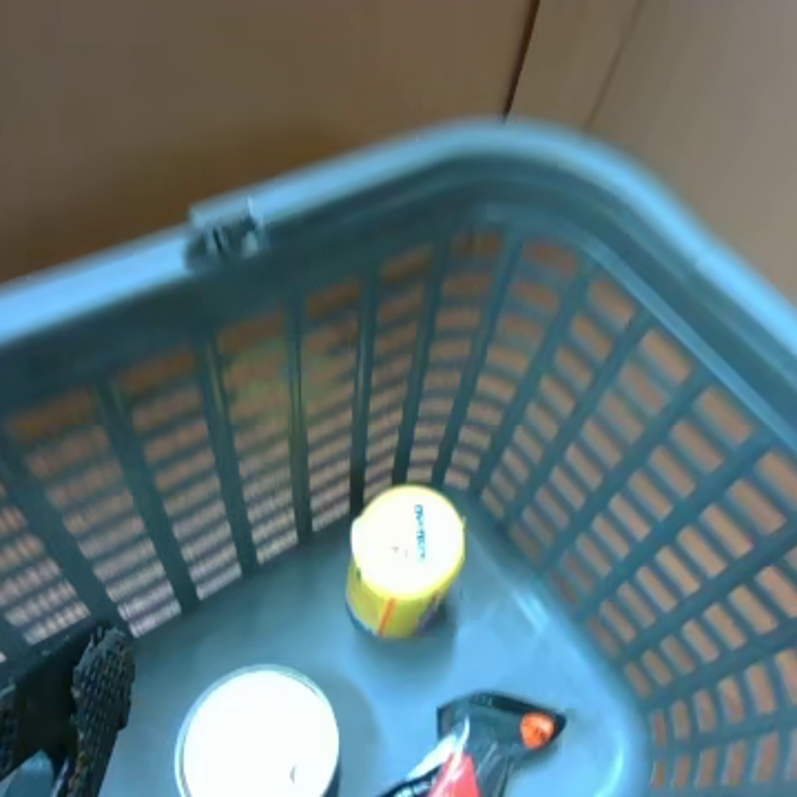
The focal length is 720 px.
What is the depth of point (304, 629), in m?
0.410
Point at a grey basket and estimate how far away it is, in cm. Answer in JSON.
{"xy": [454, 317], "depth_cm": 35.2}
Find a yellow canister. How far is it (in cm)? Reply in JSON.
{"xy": [406, 532], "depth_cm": 36.6}
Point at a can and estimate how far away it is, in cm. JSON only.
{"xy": [257, 740], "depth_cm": 34.2}
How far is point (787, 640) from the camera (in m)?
0.312
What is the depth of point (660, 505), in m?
0.347
